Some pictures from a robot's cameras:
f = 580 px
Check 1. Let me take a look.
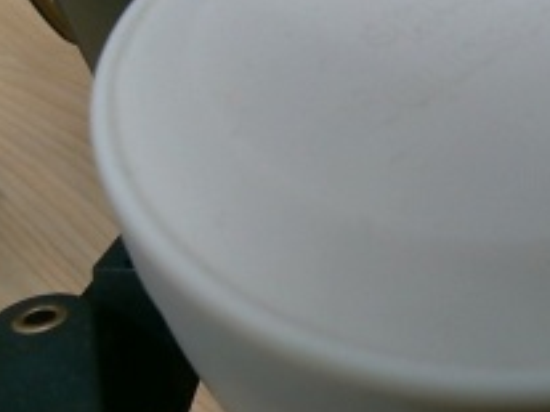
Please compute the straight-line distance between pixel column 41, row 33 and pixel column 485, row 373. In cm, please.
I get 36.8 cm.
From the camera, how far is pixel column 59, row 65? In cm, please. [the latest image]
The depth is 33.8 cm.
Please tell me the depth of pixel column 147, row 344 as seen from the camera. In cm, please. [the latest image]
About 8.7 cm.
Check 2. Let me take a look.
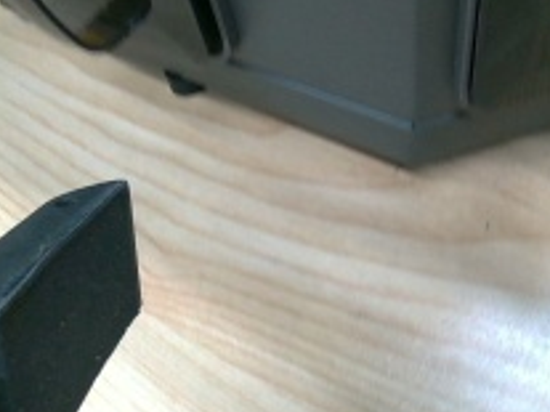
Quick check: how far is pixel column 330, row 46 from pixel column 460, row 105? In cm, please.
Best guess: 3.7 cm.
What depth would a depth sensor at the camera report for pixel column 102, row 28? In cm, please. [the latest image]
Pixel column 102, row 28 sits about 17.1 cm away.
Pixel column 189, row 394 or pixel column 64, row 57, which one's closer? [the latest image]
It looks like pixel column 189, row 394 is nearer.
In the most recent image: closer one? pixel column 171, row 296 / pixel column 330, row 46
Should be pixel column 330, row 46.
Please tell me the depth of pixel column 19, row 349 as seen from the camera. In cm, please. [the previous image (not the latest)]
Depth: 7.4 cm.
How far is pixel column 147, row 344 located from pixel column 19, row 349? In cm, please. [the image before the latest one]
Just about 1.8 cm.
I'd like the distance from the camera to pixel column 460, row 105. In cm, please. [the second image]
It's about 14.3 cm away.
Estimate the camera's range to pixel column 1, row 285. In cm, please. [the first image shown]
About 25.5 cm from the camera.
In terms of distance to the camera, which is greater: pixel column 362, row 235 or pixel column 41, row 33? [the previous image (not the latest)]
Looks like pixel column 41, row 33.
